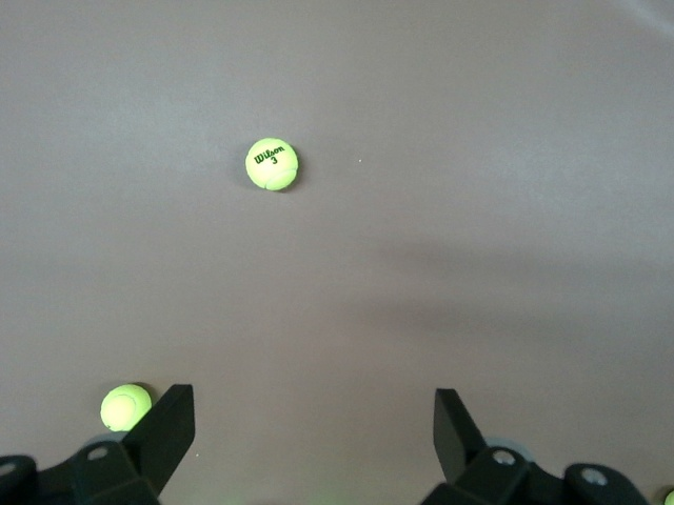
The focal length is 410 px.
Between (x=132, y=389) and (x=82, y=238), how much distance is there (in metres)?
0.23

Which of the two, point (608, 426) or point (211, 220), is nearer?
point (211, 220)

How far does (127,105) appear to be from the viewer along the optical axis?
0.56 metres

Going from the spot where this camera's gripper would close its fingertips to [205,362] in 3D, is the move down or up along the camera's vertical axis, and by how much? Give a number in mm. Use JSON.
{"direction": "down", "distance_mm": 100}

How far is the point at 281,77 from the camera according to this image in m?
0.56

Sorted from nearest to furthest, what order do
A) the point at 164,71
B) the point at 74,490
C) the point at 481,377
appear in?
the point at 74,490
the point at 164,71
the point at 481,377

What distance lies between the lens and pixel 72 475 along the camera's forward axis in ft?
0.33

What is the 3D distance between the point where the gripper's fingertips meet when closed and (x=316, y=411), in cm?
51.7

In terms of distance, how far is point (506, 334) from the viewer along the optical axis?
636 mm

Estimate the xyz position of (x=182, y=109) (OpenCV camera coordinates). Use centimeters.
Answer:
(-21.9, -20.5, 56.5)

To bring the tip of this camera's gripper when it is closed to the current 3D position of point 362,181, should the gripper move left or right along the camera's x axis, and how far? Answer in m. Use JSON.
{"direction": "right", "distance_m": 0.043}

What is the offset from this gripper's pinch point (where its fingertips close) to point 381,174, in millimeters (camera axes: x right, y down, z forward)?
(70, -182, 425)

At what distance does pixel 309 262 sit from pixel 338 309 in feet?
0.28

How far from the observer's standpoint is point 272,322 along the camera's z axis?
0.62 m

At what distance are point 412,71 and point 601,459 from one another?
696 mm

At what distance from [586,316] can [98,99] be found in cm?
78.7

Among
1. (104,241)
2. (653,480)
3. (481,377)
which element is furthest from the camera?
(653,480)

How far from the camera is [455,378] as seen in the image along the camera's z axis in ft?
2.12

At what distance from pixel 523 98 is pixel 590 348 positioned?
40.2cm

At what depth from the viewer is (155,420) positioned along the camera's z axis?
4.96 inches

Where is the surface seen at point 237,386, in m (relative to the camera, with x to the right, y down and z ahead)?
(-0.160, 0.202, 0.636)

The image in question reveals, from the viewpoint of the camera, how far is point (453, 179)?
1.948ft

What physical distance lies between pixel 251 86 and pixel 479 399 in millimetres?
587

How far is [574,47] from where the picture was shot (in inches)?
22.41

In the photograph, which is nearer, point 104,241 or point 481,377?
point 104,241

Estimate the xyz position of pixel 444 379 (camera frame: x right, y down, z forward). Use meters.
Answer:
(0.166, 0.194, 0.645)

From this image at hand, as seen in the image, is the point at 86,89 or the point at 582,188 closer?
the point at 86,89
